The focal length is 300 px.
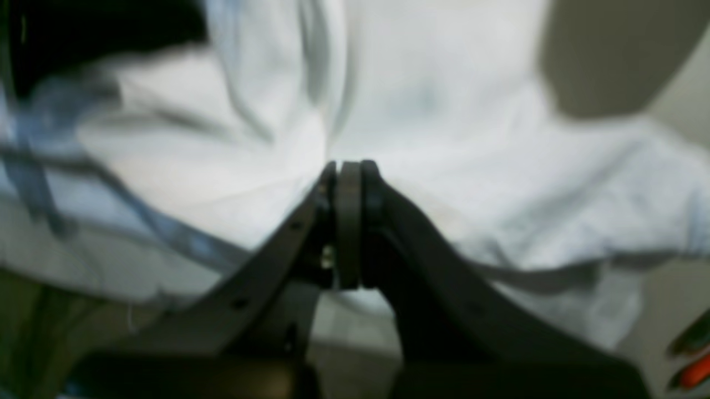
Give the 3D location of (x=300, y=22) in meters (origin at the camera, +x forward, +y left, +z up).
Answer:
(0.162, 0.029, 0.095)

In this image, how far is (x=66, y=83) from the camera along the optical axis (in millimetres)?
159

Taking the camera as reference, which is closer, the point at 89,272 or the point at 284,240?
the point at 284,240

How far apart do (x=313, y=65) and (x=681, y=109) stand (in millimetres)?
218

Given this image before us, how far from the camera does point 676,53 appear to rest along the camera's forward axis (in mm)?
174

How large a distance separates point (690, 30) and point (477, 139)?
14.1 cm

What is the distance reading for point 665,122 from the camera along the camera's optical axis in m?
0.18

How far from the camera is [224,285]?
0.07m

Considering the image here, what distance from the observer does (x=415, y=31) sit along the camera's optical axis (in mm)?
166

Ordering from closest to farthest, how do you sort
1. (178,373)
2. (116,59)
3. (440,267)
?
(178,373), (440,267), (116,59)

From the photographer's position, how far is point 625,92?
17.7 centimetres

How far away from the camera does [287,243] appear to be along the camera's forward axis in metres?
0.08

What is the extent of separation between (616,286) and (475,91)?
0.507 ft

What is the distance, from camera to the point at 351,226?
92 mm

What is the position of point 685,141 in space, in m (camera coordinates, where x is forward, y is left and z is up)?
(0.181, -0.200, 0.035)

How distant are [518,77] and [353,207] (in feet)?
0.48

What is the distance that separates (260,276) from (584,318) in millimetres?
224

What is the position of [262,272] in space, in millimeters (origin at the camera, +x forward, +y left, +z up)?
(68, 21, -16)

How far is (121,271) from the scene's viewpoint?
0.627ft

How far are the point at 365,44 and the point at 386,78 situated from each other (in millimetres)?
21

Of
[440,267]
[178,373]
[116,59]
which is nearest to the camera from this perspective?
[178,373]

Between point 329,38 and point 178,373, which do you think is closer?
point 178,373

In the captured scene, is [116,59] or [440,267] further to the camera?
[116,59]
